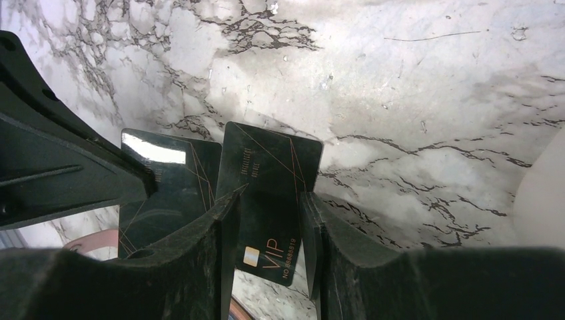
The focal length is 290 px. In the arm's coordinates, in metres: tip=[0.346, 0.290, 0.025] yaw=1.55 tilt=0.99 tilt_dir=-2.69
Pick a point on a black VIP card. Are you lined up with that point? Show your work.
Black VIP card: pixel (269, 163)
Where the gripper would land if it went straight down: (279, 195)
Error right in the image ≈ -0.005 m
Error up in the image ≈ 0.017 m
Image right, in the arm's axes = (cos(yaw), sin(yaw)) = (cos(1.55), sin(1.55)) = (0.021, 1.000)
Image up, in the arm's axes = (-sin(yaw), cos(yaw)) = (-1.000, 0.021)
Move = error right · image right + error up · image up = -0.005 · (0.021, 1.000) + 0.017 · (-1.000, 0.021) = (-0.017, -0.005) m
Target = tip + move = (0.346, 0.290) + (-0.017, -0.005) = (0.329, 0.285) m
Distance to move = √((-0.017)² + (-0.005)²) = 0.018 m
Lined up (within 0.02 m)? 0.018 < 0.02, so yes
